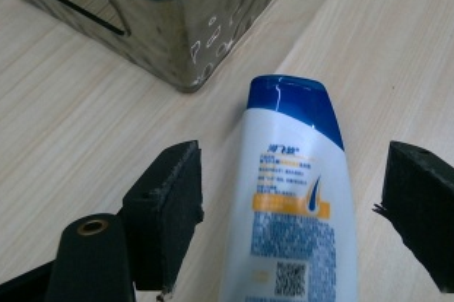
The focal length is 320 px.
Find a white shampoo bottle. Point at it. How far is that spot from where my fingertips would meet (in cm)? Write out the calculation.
Where the fingertips would meet: at (292, 162), depth ≈ 11.4 cm
White shampoo bottle: at (292, 213), depth ≈ 13.8 cm
Ahead = object depth − fingertip depth = 13.8 − 11.4 = 2.4 cm
Right of the fingertips ≈ 0.2 cm
Down from the fingertips ≈ 2.4 cm
Distance = √(ahead² + right² + down²) = √(2.4² + 0.2² + 2.4²) = 3.4 cm
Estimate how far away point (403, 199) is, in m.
0.090
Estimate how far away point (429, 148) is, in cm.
19.2
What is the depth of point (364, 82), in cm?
20.7
